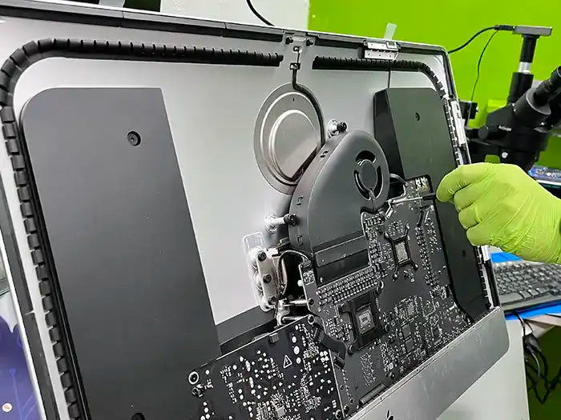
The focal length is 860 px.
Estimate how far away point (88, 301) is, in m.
0.793
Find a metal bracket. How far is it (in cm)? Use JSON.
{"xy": [381, 50], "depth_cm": 114.5}
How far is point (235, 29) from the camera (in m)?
0.948
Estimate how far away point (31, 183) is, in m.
0.783
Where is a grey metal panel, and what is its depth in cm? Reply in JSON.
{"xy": [122, 246], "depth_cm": 82.1}
